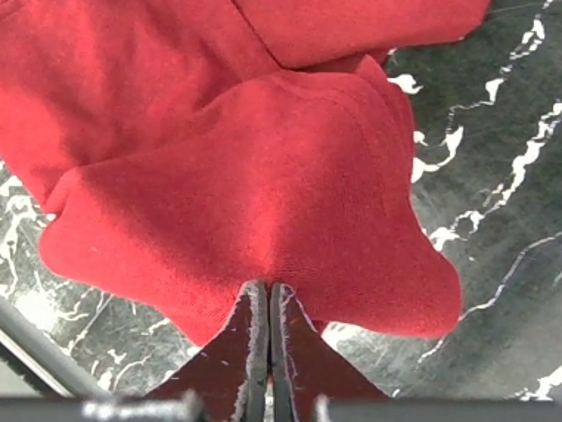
- From where this photo was taken, how far away is the surface at x=99, y=241 (centimetres)?
- 18.2cm
- does the surface at x=449, y=65 sit closer to the lens than the surface at x=282, y=357 does
Yes or no?
- no
- How far does the surface at x=254, y=353 lie from the point of view of this shot (centimetres)?
- 9.7cm
- Tell me which of the surface at x=170, y=59 and the surface at x=320, y=173 sits nearer to the lens.
- the surface at x=320, y=173
- At what distance from the camera does the surface at x=422, y=83 appear (centimetres)?
- 31.7cm
- How far from the surface at x=282, y=357 is the surface at x=170, y=59 (centimetres)?
- 24.0cm
